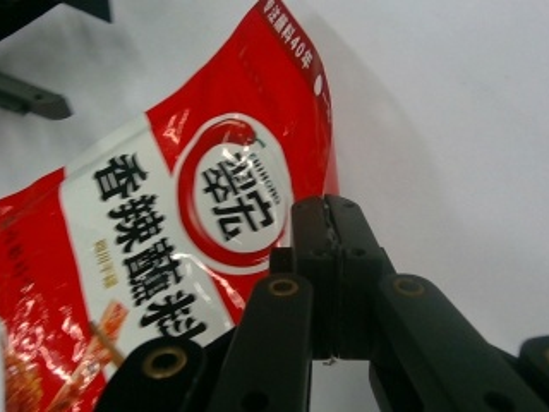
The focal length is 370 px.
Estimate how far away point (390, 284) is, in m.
0.074
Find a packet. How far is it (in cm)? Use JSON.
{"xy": [124, 249], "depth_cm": 18.4}
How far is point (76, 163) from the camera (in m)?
0.220
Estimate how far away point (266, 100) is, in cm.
19.0
